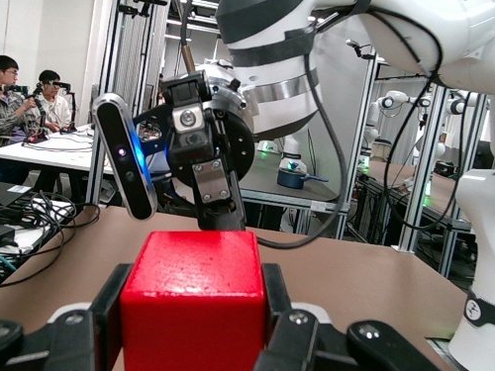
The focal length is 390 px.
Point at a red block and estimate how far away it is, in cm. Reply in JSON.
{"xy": [192, 297], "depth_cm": 12.2}
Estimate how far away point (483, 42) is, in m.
0.486
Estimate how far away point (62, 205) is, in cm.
128.0
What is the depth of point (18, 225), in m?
1.068
